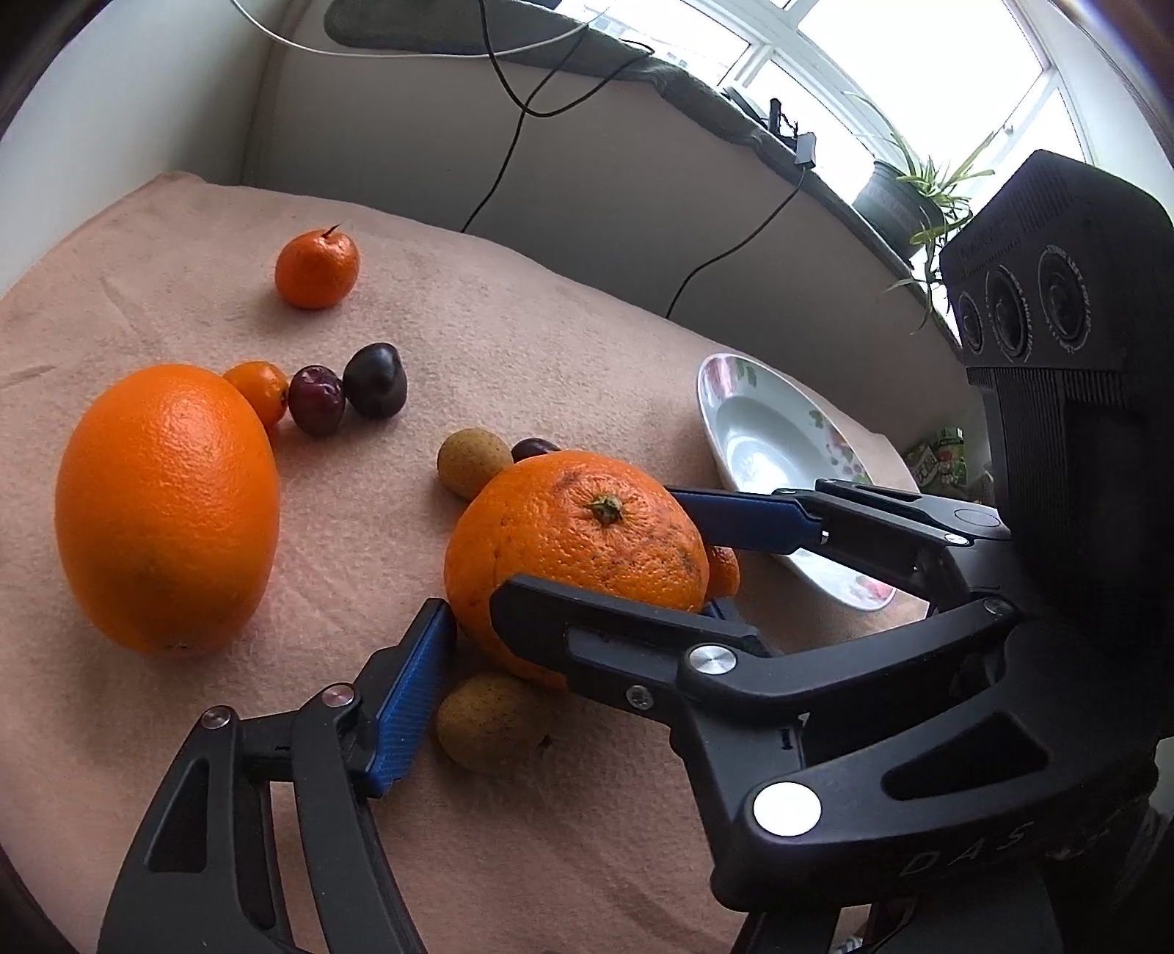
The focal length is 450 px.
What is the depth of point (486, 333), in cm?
21.3
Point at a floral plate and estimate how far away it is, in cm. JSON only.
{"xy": [768, 435], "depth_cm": 28.0}
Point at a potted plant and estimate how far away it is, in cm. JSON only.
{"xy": [915, 207], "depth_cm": 39.2}
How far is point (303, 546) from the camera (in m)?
0.118
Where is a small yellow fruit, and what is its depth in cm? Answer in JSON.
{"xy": [475, 455], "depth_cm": 14.5}
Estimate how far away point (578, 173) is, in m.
0.345
